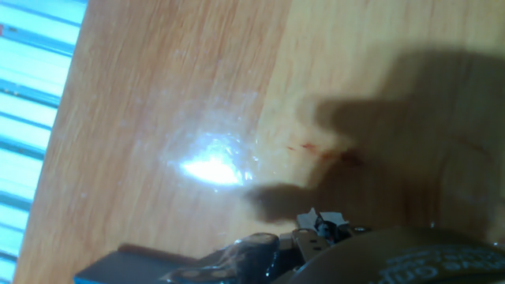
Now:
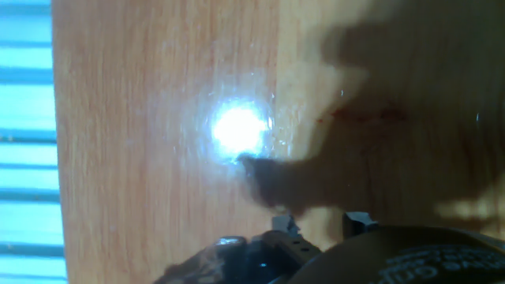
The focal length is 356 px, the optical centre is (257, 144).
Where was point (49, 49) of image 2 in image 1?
[77, 27]
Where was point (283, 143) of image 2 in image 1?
[256, 159]
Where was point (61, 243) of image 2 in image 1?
[32, 196]
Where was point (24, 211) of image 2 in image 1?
[7, 160]
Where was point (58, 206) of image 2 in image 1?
[41, 162]
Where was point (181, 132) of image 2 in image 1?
[170, 127]
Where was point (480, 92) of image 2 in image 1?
[425, 159]
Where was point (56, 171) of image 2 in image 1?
[48, 132]
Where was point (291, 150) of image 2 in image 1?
[261, 166]
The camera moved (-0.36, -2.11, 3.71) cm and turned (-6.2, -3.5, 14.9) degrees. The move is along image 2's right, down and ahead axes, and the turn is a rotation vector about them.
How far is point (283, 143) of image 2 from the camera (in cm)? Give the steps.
Same point in image 1: (256, 159)
Lens distortion: small
Corrected for the turn = (256, 159) rotated by (6.2, 3.5, -14.9) degrees = (276, 118)
Disparity in y = 118 - 143 = -25 px
Pixels from centre = 118 - 144 = -26 px
Depth = (focal length * move down - pixels from centre * move ahead) / disparity = (356 * (-2.11) - (-26) * 3.71) / (-25) = (-751.16 - (-96.46)) / (-25) = -654.7 / (-25) = 26.2 cm
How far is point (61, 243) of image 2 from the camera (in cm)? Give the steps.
Same point in image 1: (32, 196)
Lens distortion: small
Corrected for the turn = (32, 196) rotated by (6.2, 3.5, -14.9) degrees = (79, 207)
Disparity in y = 207 - 243 = -36 px
Pixels from centre = 207 - 144 = 63 px
Depth = (focal length * move down - pixels from centre * move ahead) / disparity = (356 * (-2.11) - 63 * 3.71) / (-36) = (-751.16 - 233.73) / (-36) = -984.89 / (-36) = 27.4 cm
